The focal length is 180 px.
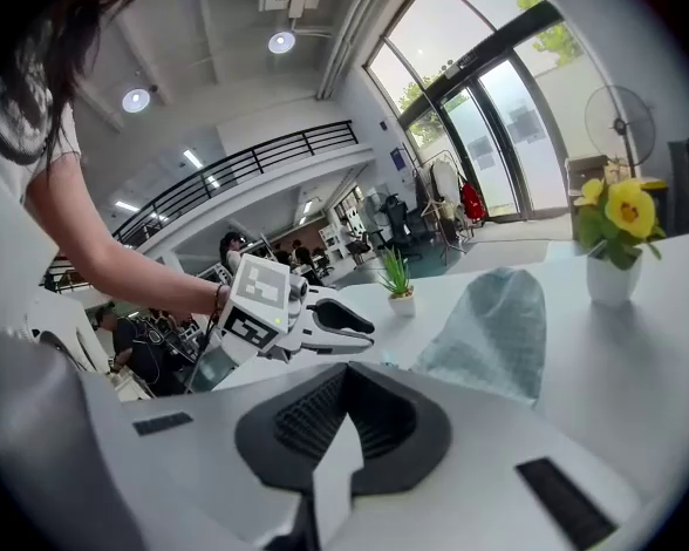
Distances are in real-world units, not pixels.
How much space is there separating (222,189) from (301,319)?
14.410 ft

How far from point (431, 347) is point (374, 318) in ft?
0.600

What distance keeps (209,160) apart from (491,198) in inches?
232.36

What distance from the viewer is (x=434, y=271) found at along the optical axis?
216.7cm

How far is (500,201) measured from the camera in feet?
7.291

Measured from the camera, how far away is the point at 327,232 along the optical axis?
5.107 m

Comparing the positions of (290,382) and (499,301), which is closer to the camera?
(290,382)

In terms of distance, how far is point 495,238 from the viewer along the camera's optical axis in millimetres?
2038

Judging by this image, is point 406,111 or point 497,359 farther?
point 406,111

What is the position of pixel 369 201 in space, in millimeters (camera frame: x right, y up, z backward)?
(624, 1855, -4161)

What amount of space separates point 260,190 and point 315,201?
2108mm

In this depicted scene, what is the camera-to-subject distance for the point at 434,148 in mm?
2743

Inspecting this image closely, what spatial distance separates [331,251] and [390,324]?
16.084 feet

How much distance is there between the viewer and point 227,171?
3.137m

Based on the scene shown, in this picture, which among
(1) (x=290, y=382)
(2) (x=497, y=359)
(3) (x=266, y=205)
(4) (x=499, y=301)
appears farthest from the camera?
(3) (x=266, y=205)

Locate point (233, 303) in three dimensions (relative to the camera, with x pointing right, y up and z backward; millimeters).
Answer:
(-104, -26, -150)

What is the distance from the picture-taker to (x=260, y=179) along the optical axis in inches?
123.50

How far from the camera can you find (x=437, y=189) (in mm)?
2600

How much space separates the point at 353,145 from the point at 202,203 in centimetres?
354.3

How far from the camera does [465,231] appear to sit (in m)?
2.670

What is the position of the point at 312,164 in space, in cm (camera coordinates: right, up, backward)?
(-70.8, 240.6, -342.9)

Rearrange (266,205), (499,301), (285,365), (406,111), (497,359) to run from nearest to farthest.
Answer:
1. (497,359)
2. (499,301)
3. (285,365)
4. (406,111)
5. (266,205)

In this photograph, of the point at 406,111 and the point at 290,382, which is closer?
the point at 290,382
